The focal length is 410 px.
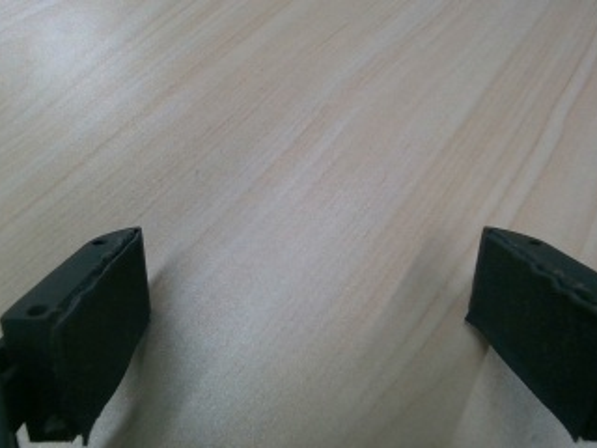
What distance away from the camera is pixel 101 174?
122mm

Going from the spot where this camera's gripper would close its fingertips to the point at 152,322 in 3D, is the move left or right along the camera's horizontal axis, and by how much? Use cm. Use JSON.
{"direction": "left", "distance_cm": 3.9}

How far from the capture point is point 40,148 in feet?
0.410

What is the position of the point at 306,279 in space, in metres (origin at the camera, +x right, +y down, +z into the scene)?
(0.002, 0.015, 0.110)

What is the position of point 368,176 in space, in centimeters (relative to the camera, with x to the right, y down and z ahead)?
(2.1, -1.5, 12.7)

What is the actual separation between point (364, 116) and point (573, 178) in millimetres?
68

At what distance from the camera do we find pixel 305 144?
13.2 cm

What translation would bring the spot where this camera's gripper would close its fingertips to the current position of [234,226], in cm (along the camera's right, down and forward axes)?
(-2.0, -0.7, 0.2)

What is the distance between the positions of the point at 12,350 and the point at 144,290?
1.28 inches

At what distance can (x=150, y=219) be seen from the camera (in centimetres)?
11.6

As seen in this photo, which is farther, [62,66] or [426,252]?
[62,66]

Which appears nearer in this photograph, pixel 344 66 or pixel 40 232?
pixel 40 232

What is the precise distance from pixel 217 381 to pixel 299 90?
0.099 m

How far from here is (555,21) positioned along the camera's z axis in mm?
170

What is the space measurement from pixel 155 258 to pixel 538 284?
0.089m

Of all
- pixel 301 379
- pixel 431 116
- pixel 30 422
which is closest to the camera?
pixel 30 422

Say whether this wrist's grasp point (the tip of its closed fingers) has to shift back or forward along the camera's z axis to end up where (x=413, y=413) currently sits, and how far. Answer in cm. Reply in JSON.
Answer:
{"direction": "back", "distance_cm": 1.8}

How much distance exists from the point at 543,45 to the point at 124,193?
0.541 ft

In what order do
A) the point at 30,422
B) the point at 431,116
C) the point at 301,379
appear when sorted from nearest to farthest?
the point at 30,422 < the point at 301,379 < the point at 431,116

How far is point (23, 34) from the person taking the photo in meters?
0.149

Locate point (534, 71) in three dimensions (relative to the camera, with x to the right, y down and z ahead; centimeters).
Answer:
(8.7, -5.6, 15.5)

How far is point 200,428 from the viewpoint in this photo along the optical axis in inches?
3.58

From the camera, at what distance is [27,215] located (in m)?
0.114

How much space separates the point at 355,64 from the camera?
15.1 centimetres

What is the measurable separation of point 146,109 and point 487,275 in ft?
0.377

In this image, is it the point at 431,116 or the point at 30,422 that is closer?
the point at 30,422

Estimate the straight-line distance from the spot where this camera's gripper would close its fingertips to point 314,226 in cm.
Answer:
0.8
